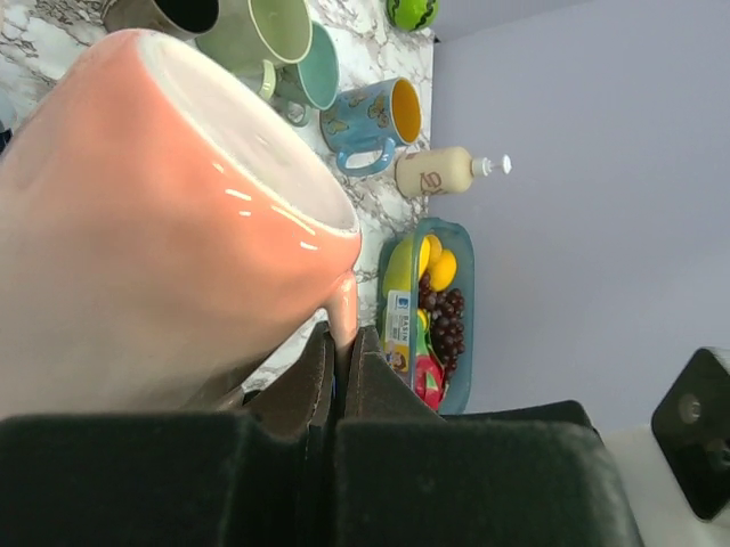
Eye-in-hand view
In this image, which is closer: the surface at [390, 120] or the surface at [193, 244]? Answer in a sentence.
Comparing the surface at [390, 120] with the surface at [193, 244], the nearer to the camera is the surface at [193, 244].
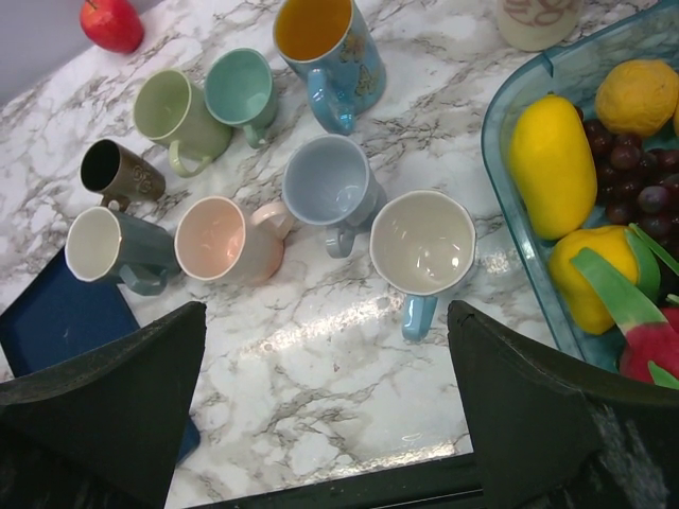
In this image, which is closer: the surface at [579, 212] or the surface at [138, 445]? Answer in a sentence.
Comparing the surface at [579, 212] with the surface at [138, 445], the nearer to the camera is the surface at [138, 445].
